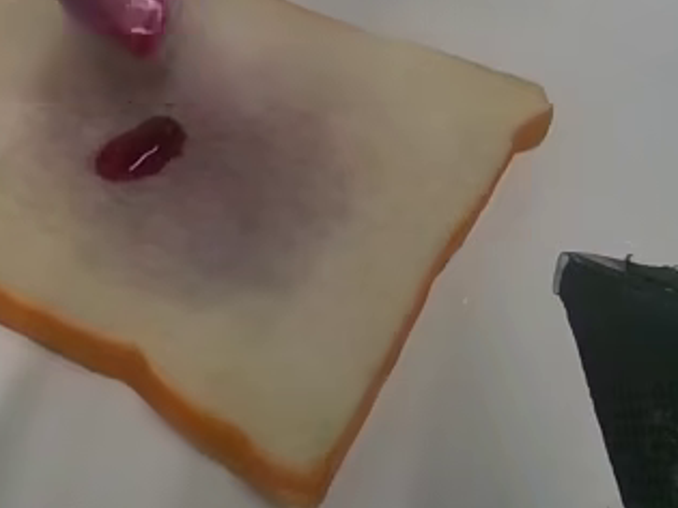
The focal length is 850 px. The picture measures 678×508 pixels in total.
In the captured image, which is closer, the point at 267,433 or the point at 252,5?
the point at 267,433

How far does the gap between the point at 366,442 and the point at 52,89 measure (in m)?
0.10

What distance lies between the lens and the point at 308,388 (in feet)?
0.49

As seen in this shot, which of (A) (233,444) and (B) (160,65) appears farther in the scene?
(B) (160,65)

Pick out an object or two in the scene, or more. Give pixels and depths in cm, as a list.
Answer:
- dark red jam blob (138, 151): 17.3 cm

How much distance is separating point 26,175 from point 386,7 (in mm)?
104

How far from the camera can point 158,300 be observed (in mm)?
155

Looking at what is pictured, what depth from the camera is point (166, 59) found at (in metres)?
0.19

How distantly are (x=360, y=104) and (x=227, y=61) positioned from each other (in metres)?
0.03

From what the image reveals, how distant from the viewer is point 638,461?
0.299ft

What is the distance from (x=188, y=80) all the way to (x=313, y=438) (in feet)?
0.29

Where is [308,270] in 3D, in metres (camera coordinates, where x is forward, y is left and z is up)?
(0.162, 0.006, -0.003)

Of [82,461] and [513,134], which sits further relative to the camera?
[513,134]

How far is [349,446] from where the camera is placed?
15.0cm

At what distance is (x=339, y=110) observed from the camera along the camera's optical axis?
187 millimetres

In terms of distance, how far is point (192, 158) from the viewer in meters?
0.17

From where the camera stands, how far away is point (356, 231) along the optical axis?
0.17 metres

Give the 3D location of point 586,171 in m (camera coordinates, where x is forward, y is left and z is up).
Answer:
(0.193, -0.052, 0.018)
